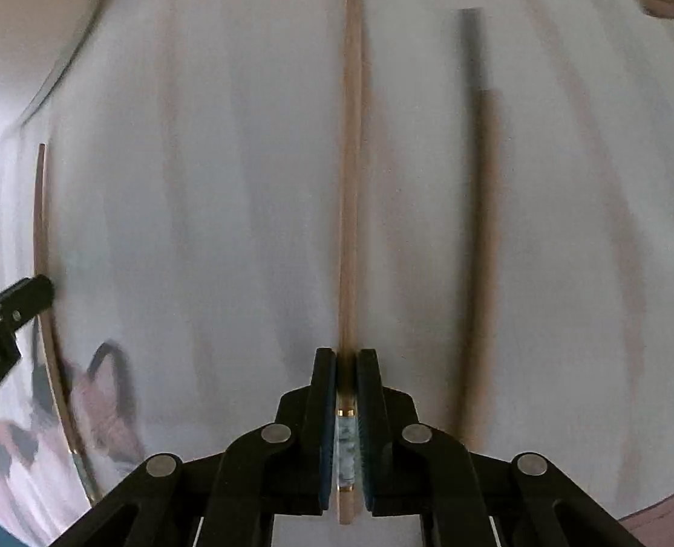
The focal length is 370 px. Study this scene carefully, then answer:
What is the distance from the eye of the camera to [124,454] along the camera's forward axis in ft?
0.461

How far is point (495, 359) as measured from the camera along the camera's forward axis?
10.9 cm

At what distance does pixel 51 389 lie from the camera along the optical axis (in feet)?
0.488

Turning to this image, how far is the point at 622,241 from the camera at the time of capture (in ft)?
0.322

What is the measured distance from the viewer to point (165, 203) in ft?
0.422

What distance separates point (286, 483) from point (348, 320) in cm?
6.0

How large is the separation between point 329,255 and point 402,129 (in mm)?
48

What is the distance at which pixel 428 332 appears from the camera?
0.373 feet

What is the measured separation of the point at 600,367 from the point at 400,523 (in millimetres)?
95

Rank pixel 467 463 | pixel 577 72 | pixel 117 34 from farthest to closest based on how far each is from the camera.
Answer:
1. pixel 117 34
2. pixel 577 72
3. pixel 467 463

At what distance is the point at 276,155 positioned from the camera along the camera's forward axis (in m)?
0.120

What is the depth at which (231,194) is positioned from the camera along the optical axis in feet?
0.404

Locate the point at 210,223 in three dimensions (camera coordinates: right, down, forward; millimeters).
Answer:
(-45, -18, 125)

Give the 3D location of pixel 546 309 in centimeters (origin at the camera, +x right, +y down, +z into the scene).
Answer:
(6.7, 1.2, 10.5)

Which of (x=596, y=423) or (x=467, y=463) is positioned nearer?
(x=467, y=463)

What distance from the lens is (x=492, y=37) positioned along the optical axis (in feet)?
0.343

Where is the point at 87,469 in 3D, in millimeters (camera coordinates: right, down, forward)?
(-138, 108, 147)

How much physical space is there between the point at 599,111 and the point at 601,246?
0.161ft

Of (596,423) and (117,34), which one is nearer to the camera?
(596,423)

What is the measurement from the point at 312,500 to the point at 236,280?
79 mm

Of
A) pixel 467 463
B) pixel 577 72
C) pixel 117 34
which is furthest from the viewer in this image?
pixel 117 34

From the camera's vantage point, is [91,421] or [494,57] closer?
[494,57]

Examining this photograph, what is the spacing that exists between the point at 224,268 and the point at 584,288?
0.400 feet
